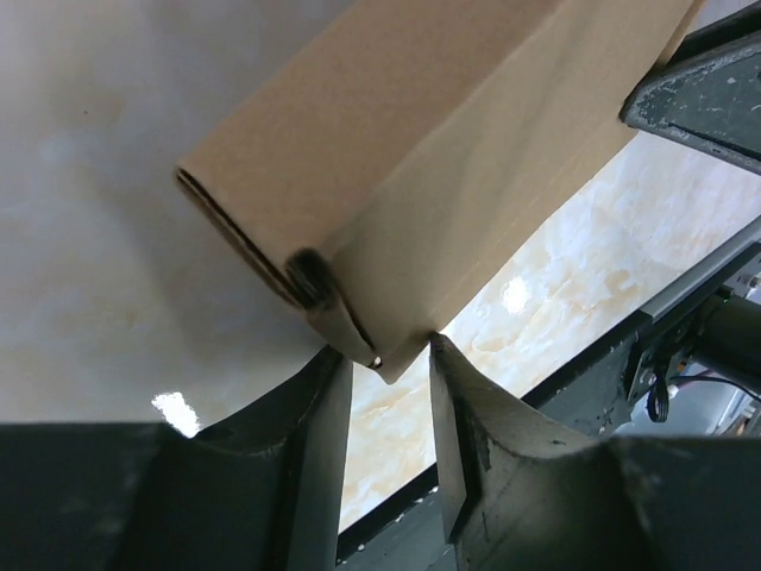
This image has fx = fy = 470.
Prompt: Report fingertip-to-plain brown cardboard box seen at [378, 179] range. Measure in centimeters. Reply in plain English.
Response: 8.0 cm from the fingertips.

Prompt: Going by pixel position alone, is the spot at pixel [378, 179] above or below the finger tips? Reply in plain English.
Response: In the photo, the spot at pixel [378, 179] is above the finger tips.

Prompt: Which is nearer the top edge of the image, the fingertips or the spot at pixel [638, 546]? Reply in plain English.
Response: The fingertips are nearer the top of the image than the spot at pixel [638, 546].

